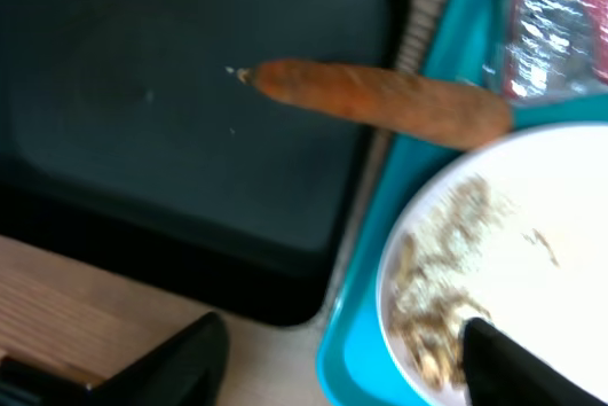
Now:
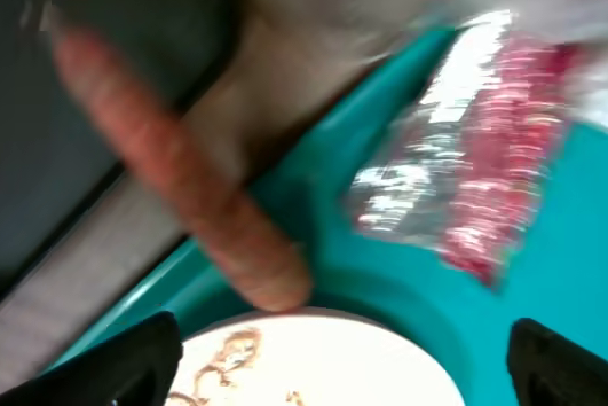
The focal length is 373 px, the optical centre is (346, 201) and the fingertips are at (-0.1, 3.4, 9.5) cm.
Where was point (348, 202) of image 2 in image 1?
[494, 82]
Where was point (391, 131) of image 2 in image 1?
[502, 3]
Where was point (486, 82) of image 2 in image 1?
out of view
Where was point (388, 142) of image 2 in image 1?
[504, 16]
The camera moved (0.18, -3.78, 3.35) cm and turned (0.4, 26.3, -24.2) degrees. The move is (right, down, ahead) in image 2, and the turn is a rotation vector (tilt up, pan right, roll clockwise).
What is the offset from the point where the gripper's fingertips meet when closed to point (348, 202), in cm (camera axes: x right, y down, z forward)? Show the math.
In image 1: (494, 82)
Lens distortion: small
Corrected for the turn = (494, 82) rotated by (-0.4, -26.3, 24.2) degrees = (352, 126)
Shift in y = 126 - 202 = -76 px
Pixels from centre = 126 - 201 = -75 px
Depth = (focal length * move down - pixels from centre * move ahead) / shift = (373 * (-3.78) - (-75) * 3.35) / (-76) = (-1409.94 - (-251.25)) / (-76) = -1158.69 / (-76) = 15.2 cm
Right of the camera = (x - centre x) * depth / focal length = (348 - 346) * 15.2 / 373 = 0.1 cm
Down from the camera = (y - centre y) * depth / focal length = (202 - 201) * 15.2 / 373 = 0.0 cm
From the fingertips = (right, down, depth) - fingertips = (0.1, 0.0, 15.2) - (-0.1, 3.4, 9.5) = (0.2, -3.4, 5.7) cm
Is that point where the fingertips would close? no
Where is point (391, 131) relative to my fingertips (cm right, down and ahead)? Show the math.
In image 1: (502, 3)
Lens distortion: small
Corrected for the turn = (502, 3) rotated by (-0.4, -26.3, 24.2) degrees = (385, 67)
Shift in y = 67 - 131 = -64 px
Pixels from centre = 67 - 201 = -134 px
Depth = (focal length * move down - pixels from centre * move ahead) / shift = (373 * (-3.78) - (-134) * 3.35) / (-64) = (-1409.94 - (-448.9)) / (-64) = -961.04 / (-64) = 15.0 cm
Right of the camera = (x - centre x) * depth / focal length = (391 - 346) * 15.0 / 373 = 1.8 cm
Down from the camera = (y - centre y) * depth / focal length = (131 - 201) * 15.0 / 373 = -2.8 cm
From the fingertips = (right, down, depth) - fingertips = (1.8, -2.8, 15.0) - (-0.1, 3.4, 9.5) = (1.9, -6.2, 5.5) cm
Is that point where the fingertips would close? no
